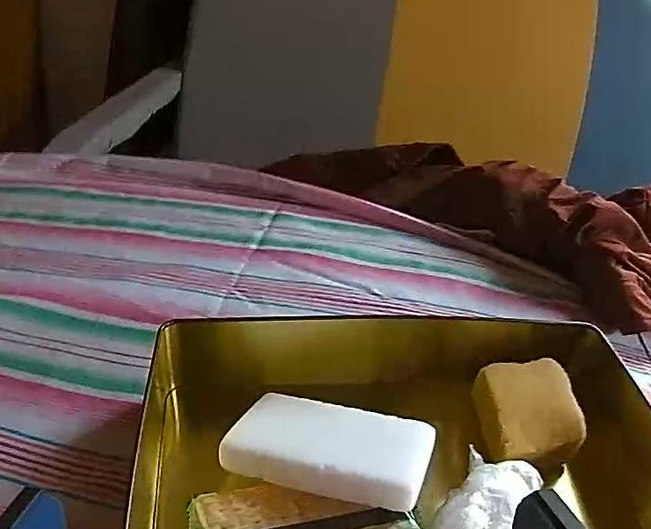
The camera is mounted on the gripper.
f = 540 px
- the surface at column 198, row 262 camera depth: 42.6 cm
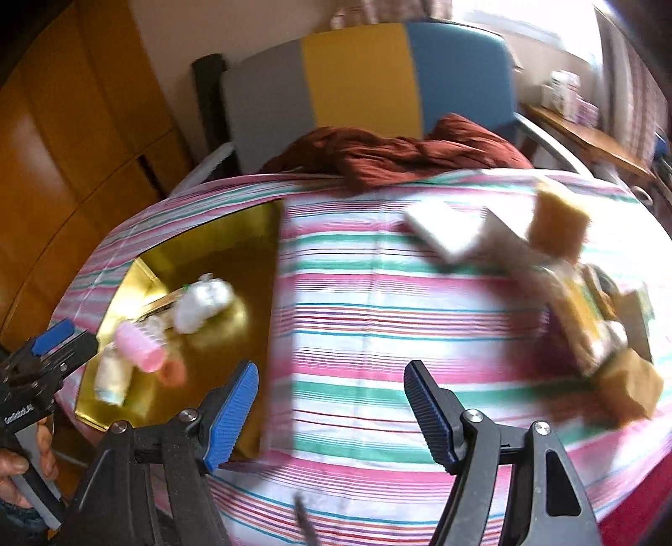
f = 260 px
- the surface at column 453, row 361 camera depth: 19.0 cm
